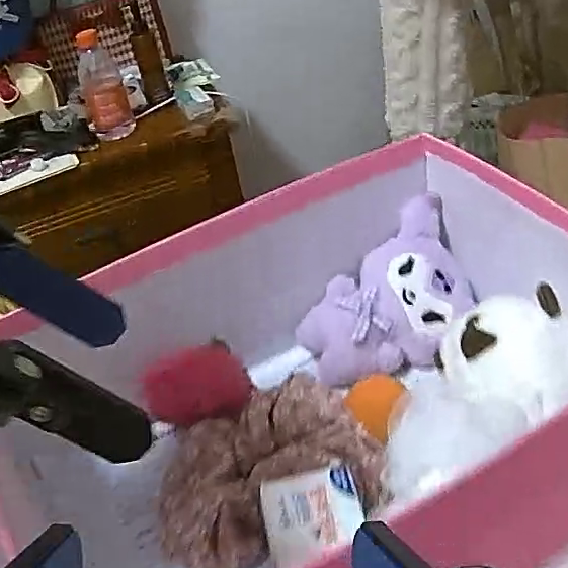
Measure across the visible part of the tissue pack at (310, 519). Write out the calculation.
True size ~ 4.2 cm
Edges: (266, 532), (363, 504)
Apparent size = sqrt((363 - 266)**2 + (532 - 504)**2) = 101 px
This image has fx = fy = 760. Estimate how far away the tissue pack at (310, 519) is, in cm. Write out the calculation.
Distance from the camera = focal length * true size / apparent size = 760 * 4.2 / 101 = 31.6 cm
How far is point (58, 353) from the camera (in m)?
0.377
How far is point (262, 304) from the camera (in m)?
0.417
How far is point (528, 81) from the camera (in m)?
1.233
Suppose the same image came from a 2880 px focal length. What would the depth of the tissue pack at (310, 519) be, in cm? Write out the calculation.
Distance from the camera = focal length * true size / apparent size = 2880 * 4.2 / 101 = 119.8 cm
